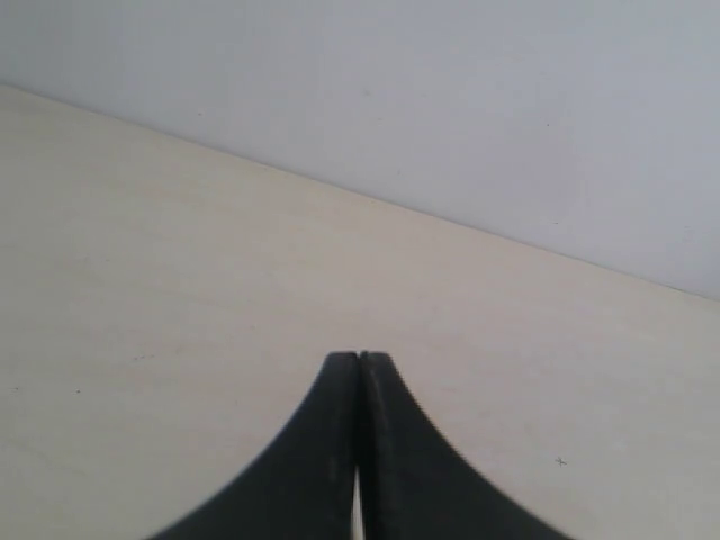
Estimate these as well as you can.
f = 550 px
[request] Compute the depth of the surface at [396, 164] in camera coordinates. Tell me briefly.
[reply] Roughly 70.4 centimetres from the viewpoint.
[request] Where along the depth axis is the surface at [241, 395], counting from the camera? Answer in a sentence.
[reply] The surface at [241, 395] sits about 36.6 centimetres away.
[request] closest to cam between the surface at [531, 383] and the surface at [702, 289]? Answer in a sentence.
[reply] The surface at [531, 383] is nearer the lens.
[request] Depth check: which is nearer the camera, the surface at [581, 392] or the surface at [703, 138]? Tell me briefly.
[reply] The surface at [581, 392], by the look of it.
